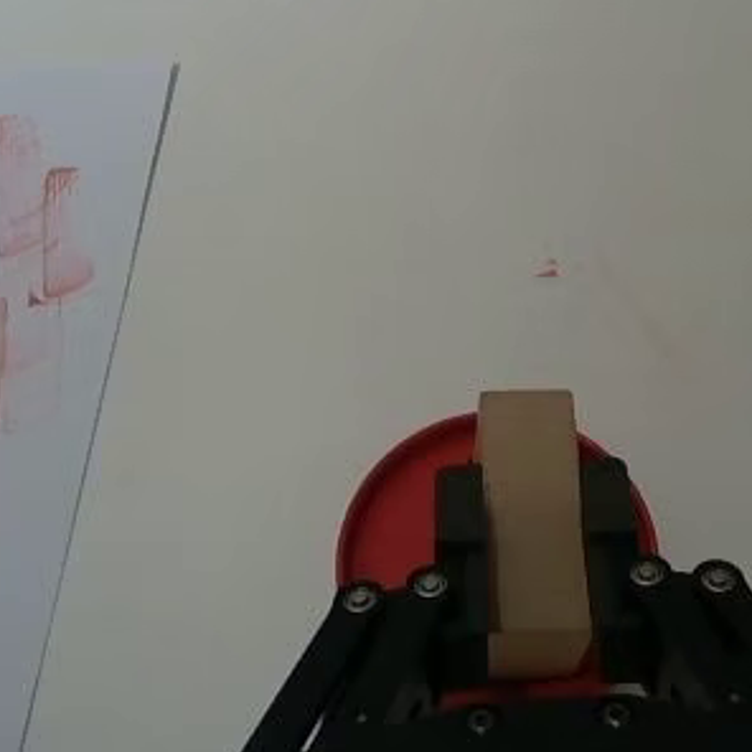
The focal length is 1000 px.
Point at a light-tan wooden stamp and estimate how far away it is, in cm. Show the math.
Location: (532, 527)
Edge pixels: (525, 389), (542, 678)
Apparent span = √((542 - 525)² + (678 - 389)²) = 289 px
Actual span ≈ 4.7 cm
Depth = focal length × actual span / apparent span = 1000 × 4.7 / 289 = 16.3 cm
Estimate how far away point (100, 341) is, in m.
0.243
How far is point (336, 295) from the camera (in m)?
0.253
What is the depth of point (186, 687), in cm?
19.6
